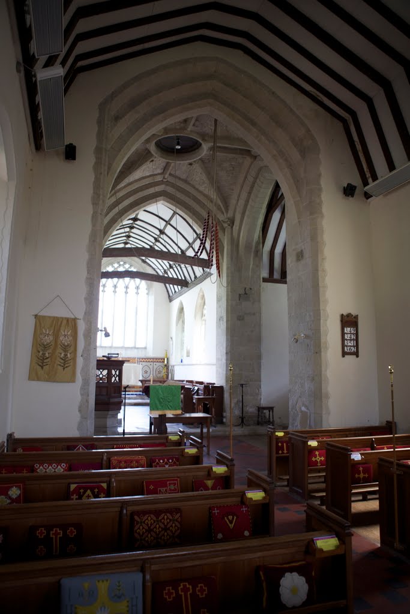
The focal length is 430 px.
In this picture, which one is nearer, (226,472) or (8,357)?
(226,472)

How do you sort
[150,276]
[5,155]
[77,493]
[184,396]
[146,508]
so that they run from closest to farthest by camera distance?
[146,508], [77,493], [5,155], [184,396], [150,276]

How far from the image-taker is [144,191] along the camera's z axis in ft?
34.1

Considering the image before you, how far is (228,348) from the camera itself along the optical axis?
32.5ft

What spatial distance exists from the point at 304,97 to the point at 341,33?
139cm

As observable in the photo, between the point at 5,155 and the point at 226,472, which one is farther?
the point at 5,155

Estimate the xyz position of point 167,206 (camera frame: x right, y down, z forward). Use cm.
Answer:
(-103, -274, 1175)

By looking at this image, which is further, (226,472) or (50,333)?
(50,333)

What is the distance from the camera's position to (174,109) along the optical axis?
684 cm

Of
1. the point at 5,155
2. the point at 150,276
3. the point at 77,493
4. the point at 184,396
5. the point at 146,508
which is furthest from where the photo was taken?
the point at 150,276

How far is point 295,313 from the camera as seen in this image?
21.9ft

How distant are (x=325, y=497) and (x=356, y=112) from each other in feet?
17.7

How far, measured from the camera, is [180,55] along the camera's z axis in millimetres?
6406

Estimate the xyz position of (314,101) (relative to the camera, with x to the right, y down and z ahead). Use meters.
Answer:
(1.68, -3.16, 6.61)

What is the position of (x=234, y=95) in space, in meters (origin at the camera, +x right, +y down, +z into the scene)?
(0.47, -3.40, 6.92)

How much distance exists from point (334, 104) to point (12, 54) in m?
4.65

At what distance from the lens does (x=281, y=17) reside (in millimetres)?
5516

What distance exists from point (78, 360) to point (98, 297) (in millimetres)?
888

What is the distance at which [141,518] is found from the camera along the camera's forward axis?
2305 millimetres

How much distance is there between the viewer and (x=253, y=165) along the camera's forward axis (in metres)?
9.16

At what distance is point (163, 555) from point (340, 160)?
646 centimetres

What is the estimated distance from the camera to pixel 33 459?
3.43m

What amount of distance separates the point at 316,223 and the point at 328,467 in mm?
3732
